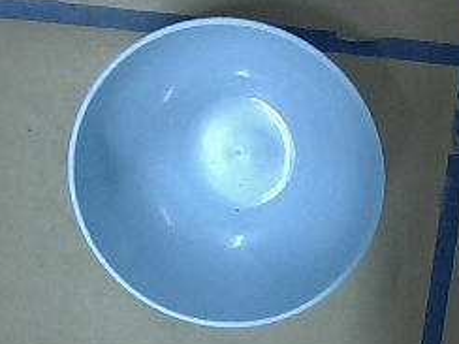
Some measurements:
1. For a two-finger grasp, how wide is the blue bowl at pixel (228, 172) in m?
0.13 metres
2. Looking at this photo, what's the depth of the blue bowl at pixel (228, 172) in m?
0.42 metres
